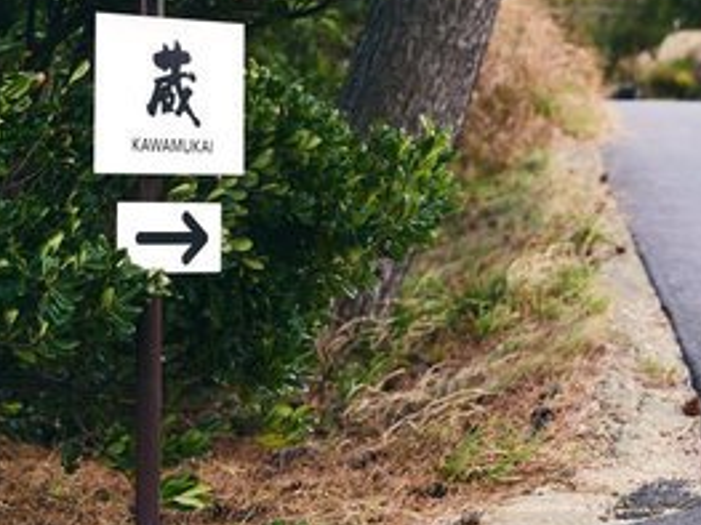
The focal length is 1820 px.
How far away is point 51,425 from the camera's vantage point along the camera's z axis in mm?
7045

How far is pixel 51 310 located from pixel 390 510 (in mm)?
1935

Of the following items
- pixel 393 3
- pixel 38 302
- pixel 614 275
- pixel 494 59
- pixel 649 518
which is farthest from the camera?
pixel 494 59

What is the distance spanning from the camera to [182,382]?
262 inches

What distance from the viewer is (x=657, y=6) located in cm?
2674

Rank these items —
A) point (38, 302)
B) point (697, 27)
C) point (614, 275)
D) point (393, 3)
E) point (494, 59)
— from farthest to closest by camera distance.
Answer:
point (697, 27) > point (494, 59) > point (614, 275) > point (393, 3) > point (38, 302)

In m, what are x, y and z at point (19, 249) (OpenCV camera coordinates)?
(-1.01, -0.04, 5.60)

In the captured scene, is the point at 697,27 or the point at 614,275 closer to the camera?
the point at 614,275

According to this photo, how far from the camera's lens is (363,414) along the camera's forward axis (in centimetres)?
795

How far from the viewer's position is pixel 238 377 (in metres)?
6.46

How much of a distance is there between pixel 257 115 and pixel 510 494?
1898mm

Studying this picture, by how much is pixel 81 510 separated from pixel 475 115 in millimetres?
5818

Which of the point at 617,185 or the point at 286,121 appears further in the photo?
the point at 617,185

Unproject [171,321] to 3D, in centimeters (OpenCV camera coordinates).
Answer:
(-63, 20, 647)

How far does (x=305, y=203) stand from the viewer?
616cm

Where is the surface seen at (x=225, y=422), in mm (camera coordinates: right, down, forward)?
(-463, 590, 6839)

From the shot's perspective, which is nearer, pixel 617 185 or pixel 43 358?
pixel 43 358

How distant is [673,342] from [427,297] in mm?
1260

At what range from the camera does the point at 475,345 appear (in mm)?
8752

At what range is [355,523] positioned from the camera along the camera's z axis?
22.1ft

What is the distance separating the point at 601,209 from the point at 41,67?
536cm

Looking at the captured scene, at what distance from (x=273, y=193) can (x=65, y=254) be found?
2.92 ft

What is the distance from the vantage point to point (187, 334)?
6550 mm
